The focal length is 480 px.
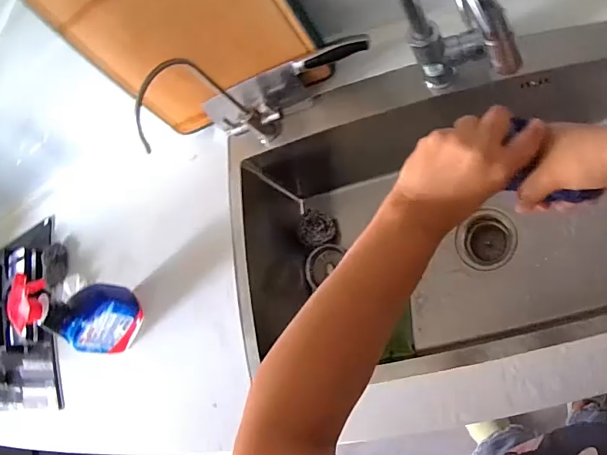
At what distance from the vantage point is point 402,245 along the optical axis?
336 millimetres

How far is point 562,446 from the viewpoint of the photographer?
1.071ft

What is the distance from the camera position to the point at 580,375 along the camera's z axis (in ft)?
1.564

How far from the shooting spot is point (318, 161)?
1.012 m

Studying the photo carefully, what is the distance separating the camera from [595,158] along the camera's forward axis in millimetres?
288

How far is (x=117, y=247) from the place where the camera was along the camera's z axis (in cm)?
89.5

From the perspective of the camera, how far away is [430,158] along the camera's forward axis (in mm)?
334

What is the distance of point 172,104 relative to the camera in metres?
0.767

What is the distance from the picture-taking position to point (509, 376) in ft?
1.708
